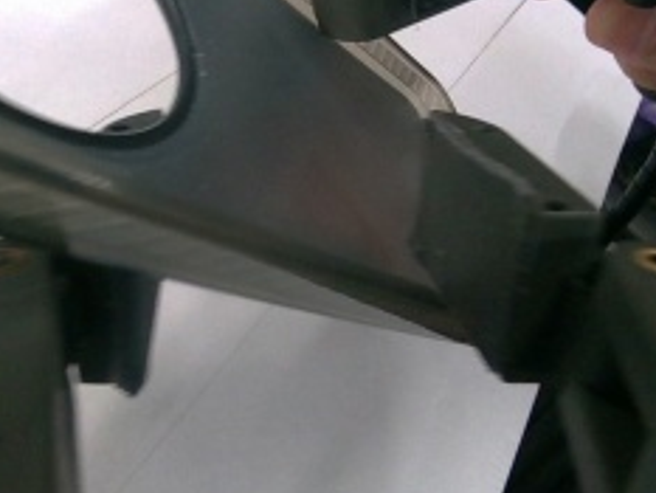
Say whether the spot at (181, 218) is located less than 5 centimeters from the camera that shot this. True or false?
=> False.
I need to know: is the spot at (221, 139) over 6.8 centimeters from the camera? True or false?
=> True.
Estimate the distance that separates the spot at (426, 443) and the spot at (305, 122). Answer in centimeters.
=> 15.5 centimeters.
